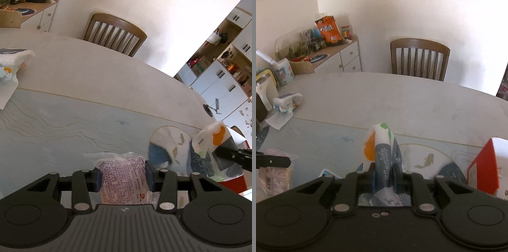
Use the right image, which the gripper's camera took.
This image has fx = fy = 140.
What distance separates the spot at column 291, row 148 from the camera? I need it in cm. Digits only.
33.8
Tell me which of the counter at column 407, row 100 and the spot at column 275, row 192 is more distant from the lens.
counter at column 407, row 100
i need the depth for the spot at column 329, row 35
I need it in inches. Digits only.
34.5
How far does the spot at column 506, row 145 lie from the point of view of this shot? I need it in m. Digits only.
0.184
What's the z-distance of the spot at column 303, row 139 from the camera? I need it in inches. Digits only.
14.0
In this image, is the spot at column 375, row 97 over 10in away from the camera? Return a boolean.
True
